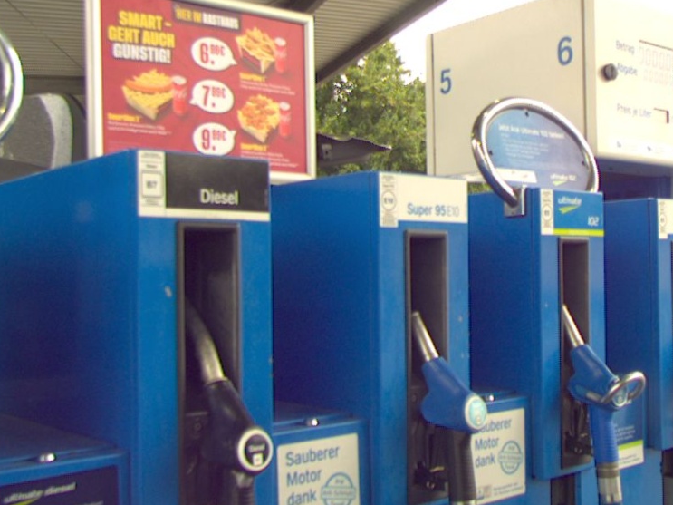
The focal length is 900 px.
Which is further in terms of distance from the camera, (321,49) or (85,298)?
(85,298)

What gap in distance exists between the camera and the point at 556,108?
1920 millimetres

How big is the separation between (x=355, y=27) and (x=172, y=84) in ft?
1.16

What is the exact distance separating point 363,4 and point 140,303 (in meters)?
0.64

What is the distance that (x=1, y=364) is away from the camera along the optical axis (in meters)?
2.31

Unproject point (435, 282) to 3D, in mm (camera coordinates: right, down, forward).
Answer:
(225, 64, 2005)

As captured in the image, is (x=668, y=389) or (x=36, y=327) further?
(x=668, y=389)

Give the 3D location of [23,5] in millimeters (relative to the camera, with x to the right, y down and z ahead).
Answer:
(-371, -282, 1101)

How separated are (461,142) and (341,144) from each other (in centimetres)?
33

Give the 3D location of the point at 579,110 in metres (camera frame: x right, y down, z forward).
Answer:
(0.51, -0.29, 1.86)

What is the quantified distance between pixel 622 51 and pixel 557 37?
0.66ft

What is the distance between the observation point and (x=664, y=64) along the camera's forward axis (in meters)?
2.04

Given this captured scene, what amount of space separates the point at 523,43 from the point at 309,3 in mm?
709

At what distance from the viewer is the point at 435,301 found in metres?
2.00

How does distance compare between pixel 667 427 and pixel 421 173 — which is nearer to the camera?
pixel 421 173

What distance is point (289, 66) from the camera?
171 cm

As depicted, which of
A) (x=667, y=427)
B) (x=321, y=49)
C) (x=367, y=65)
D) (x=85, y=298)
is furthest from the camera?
(x=667, y=427)

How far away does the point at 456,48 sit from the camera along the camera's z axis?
2201 millimetres

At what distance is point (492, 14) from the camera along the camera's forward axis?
6.74 feet

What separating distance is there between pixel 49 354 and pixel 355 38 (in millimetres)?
1329

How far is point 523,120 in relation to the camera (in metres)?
1.80

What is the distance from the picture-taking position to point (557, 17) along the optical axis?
1928 millimetres

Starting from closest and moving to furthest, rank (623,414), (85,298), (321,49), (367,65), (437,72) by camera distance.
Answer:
(367,65) < (321,49) < (85,298) < (437,72) < (623,414)
